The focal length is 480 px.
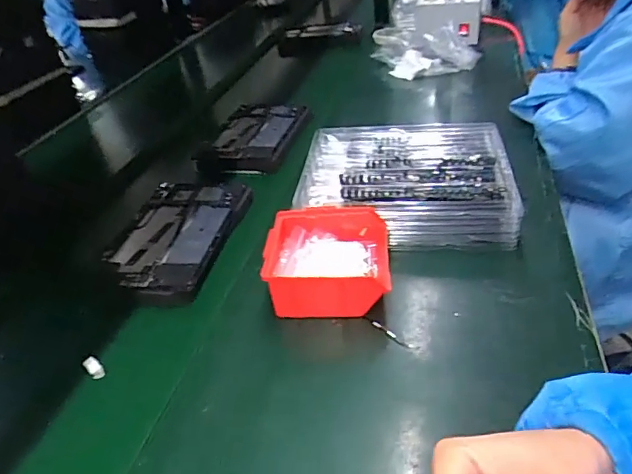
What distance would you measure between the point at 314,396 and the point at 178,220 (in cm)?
35.4

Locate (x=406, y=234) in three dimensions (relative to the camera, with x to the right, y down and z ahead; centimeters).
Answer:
(11.2, -0.4, 58.9)

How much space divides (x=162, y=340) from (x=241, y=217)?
224 mm

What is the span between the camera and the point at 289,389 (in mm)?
455

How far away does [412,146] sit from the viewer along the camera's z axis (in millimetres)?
704

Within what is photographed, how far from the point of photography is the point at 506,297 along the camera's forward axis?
522 mm

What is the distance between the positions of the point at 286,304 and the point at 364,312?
86mm

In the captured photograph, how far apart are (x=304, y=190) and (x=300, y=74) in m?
0.842

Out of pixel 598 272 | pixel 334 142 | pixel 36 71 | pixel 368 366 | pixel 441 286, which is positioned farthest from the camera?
pixel 36 71

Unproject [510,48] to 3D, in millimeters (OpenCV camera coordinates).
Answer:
(475, -462, 1171)

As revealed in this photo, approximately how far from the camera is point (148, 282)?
23.19 inches

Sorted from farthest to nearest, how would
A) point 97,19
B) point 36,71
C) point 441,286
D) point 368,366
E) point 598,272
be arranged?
1. point 97,19
2. point 36,71
3. point 598,272
4. point 441,286
5. point 368,366

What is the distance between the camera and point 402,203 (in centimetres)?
58.1

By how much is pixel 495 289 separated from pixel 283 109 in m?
0.593

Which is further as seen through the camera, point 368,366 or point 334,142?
point 334,142

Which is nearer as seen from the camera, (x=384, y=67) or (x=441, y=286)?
(x=441, y=286)

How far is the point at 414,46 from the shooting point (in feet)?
3.675

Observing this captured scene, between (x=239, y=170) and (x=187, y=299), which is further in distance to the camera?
(x=239, y=170)

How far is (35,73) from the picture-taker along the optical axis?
3.468 ft

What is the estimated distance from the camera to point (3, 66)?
3.262ft

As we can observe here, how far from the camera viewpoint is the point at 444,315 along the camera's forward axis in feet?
1.688

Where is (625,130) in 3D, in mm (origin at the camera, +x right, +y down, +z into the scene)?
(436, -149, 674)

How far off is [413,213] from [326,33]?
38.17 inches
